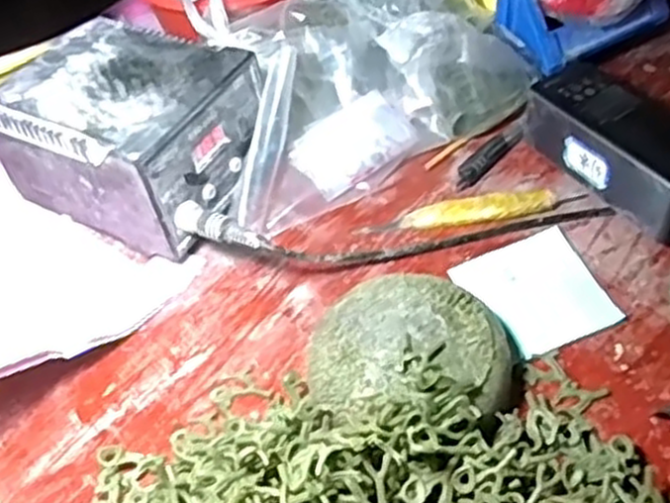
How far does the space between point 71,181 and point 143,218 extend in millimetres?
58

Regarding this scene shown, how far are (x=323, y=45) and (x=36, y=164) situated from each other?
0.677 feet

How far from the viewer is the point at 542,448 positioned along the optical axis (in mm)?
395

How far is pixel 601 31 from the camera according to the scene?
570mm

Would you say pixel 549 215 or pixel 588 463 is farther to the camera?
pixel 549 215

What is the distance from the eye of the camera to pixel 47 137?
470mm

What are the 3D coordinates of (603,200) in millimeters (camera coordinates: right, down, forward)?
(174, -33, 504)

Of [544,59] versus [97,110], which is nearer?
[97,110]

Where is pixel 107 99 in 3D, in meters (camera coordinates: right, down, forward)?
(-0.137, -0.091, 0.477)

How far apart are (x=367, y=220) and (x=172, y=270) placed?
129 millimetres

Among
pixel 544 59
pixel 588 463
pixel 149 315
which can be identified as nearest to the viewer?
pixel 588 463

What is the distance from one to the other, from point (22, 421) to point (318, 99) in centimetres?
27.6

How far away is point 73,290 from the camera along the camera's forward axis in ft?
1.543

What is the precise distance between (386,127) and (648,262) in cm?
19.2

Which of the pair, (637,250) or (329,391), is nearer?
(329,391)

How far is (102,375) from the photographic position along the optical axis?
0.455 meters

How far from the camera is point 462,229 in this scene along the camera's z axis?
0.507 metres

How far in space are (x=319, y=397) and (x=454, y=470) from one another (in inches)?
3.07

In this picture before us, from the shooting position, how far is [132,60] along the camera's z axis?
19.76 inches

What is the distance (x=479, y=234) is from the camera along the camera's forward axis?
1.625ft

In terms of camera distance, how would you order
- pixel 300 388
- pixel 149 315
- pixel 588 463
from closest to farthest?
pixel 588 463
pixel 300 388
pixel 149 315

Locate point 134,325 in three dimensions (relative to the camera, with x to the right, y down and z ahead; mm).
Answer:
(-117, 43, 467)

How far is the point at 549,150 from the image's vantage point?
529 millimetres
